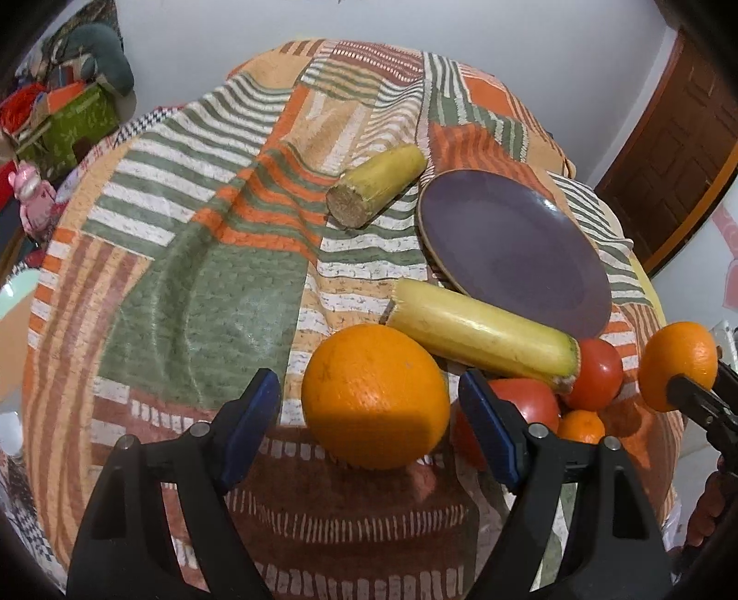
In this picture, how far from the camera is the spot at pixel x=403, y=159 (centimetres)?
roughly 21.5cm
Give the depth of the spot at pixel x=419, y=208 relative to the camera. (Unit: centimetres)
roughly 20.1cm
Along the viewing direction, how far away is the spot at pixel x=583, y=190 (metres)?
roughly 0.339m
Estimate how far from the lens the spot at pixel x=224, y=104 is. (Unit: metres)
roughly 0.231m
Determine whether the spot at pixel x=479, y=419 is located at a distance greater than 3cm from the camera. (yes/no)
yes
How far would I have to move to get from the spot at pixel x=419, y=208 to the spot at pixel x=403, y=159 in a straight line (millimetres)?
roughly 52mm
